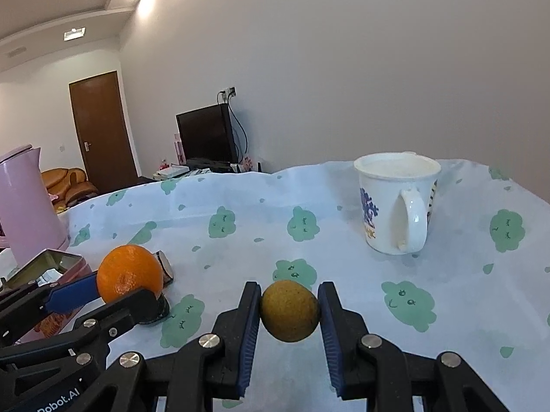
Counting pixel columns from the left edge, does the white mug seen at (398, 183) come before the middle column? no
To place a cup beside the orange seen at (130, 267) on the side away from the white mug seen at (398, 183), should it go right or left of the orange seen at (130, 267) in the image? left
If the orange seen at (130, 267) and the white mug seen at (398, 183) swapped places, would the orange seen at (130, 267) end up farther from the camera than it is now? yes
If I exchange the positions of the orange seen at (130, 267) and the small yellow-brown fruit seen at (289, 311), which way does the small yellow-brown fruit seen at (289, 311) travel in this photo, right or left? left
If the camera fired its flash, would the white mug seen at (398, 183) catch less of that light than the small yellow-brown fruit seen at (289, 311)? yes
